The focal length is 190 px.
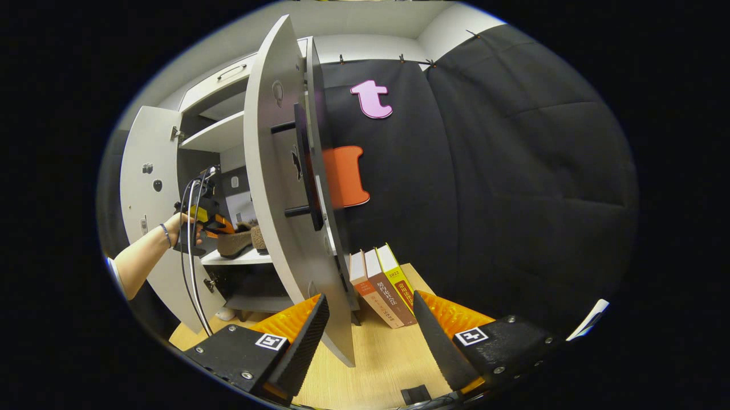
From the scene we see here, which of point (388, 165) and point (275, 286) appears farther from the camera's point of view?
point (388, 165)

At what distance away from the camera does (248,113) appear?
115 mm

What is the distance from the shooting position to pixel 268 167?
142 millimetres

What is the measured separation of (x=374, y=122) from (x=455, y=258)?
960 mm

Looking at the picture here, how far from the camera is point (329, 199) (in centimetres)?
38.0

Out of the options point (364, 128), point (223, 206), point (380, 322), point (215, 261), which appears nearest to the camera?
point (215, 261)

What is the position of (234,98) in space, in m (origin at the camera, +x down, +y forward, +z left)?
(-0.481, 0.422, 0.500)

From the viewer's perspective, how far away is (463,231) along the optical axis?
35.37 inches

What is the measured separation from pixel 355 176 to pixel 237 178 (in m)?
0.541

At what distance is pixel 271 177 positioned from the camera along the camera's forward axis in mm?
147

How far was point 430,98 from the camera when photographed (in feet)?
2.583

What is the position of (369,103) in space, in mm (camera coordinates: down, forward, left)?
(-604, 771, -18)

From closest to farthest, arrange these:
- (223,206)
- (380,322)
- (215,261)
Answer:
(215,261), (380,322), (223,206)

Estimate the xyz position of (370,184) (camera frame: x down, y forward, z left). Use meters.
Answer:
(-0.132, 0.845, -0.025)

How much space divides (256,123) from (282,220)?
105mm

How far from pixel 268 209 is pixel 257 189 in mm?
21

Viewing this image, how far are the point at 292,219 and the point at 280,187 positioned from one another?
43mm

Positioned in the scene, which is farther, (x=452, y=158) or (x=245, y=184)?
(x=452, y=158)

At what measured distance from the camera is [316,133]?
0.347 metres

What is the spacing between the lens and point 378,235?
0.890 metres

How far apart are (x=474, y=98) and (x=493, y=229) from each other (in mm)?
771

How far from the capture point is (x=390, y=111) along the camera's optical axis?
31.19 inches

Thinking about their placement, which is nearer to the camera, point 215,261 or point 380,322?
point 215,261
